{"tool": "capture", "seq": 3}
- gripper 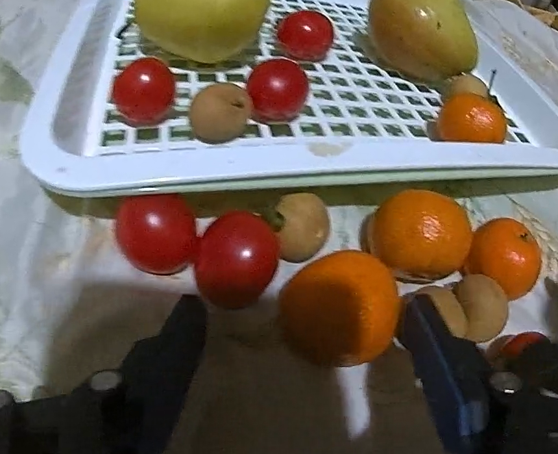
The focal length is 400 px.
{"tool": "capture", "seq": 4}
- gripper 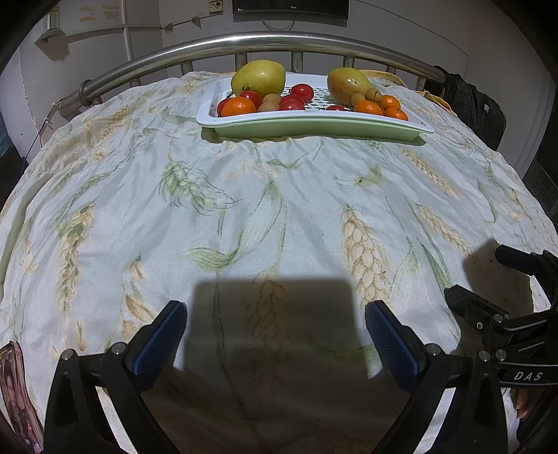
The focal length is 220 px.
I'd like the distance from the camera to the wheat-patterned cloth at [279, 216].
13.9 centimetres
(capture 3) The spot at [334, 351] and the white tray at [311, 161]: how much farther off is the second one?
2.6 centimetres
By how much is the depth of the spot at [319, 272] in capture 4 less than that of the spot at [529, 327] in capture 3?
3.4 centimetres
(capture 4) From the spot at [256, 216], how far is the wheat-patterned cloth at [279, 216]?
1.5 centimetres
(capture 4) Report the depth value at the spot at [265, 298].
10.7 centimetres
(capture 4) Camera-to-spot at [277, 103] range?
21.0 centimetres
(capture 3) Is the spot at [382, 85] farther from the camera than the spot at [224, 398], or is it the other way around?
the spot at [382, 85]
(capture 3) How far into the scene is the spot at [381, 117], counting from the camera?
21.1 centimetres
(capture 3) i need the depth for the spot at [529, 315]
15.4 centimetres
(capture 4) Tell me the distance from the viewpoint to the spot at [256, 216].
13.9 centimetres
